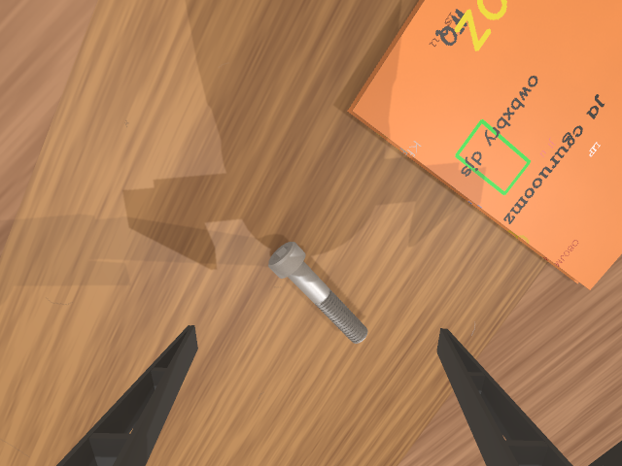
**Question:** Could you work out the distance between the bolt at <316, 289> and point <289, 119>?
(A) 26.9 centimeters (B) 18.4 centimeters (C) 8.6 centimeters (D) 12.6 centimeters
**Answer:** (C)

**Question:** I'd like the distance from the camera to the bolt at <316, 289>.
(A) 18.7 centimeters (B) 9.5 centimeters
**Answer:** (A)

**Question:** From this vantage point, how far off is the book at <514, 117>?
(A) 18.1 centimeters (B) 29.9 centimeters
**Answer:** (A)

**Question:** Is point <570, 122> nearer to the camera than point <77, 129>, or the other way round?
(A) point <570, 122> (B) point <77, 129>
**Answer:** (B)

**Question:** Say the depth of point <289, 119>.
(A) 7.9 centimeters (B) 17.3 centimeters
**Answer:** (B)

**Question:** In this picture, how far from the camera is point <93, 205>?
(A) 17.0 centimeters (B) 35.4 centimeters
**Answer:** (A)

**Question:** If you measured straight from the book at <514, 117> to point <77, 129> with a ruler, what would you get?
(A) 20.8 centimeters (B) 45.2 centimeters (C) 9.5 centimeters (D) 98.5 centimeters
**Answer:** (A)

